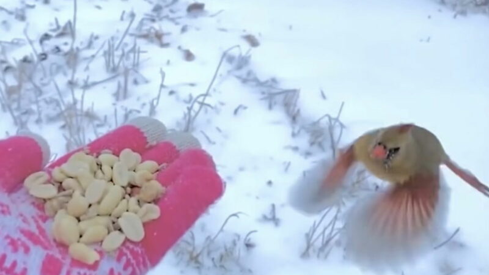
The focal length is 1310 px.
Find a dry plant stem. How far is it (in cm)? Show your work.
Pixel: (206, 93)
Edge pixels: (184, 131), (233, 46)
Apparent size = √((233 − 184)² + (131 − 46)²) = 98 px
True size ≈ 16.0 cm
Depth = focal length × true size ÷ apparent size = 1310 × 16.0 ÷ 98 = 213.9 cm
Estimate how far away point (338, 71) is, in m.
2.35
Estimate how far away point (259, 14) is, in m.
2.54
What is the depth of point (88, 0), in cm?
253.7
